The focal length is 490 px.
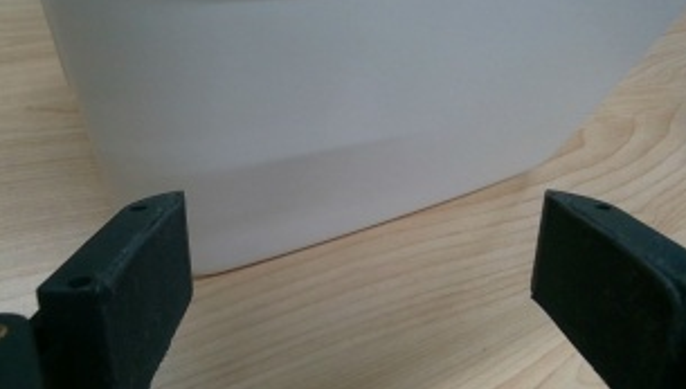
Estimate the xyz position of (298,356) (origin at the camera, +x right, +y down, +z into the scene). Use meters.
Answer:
(-0.019, 0.068, 0.204)

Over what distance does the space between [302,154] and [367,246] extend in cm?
10.0

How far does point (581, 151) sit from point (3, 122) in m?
0.339

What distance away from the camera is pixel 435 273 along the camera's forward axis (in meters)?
0.244

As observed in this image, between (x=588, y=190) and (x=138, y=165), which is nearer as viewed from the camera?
(x=138, y=165)

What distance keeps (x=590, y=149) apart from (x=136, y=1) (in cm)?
31.0

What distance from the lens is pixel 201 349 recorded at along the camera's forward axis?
196 millimetres

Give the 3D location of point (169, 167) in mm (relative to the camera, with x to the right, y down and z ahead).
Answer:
(-50, -8, 137)

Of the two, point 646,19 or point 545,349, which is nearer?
point 646,19

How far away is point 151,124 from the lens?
122 mm

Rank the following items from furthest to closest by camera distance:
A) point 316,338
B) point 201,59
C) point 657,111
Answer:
1. point 657,111
2. point 316,338
3. point 201,59

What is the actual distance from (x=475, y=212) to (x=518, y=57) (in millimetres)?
123

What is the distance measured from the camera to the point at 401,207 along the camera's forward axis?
0.235 metres

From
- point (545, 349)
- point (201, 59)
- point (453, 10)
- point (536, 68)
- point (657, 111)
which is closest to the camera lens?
point (201, 59)

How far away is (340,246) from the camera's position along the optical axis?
0.241m

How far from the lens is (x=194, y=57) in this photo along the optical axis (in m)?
0.106

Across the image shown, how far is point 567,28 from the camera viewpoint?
0.165m

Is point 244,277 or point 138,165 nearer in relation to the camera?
point 138,165

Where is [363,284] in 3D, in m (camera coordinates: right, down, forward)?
(0.009, 0.042, 0.231)

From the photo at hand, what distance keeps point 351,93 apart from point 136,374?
0.094 m

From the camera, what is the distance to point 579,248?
0.090 metres

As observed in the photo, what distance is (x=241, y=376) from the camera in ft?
0.637

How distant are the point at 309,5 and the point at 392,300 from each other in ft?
0.513
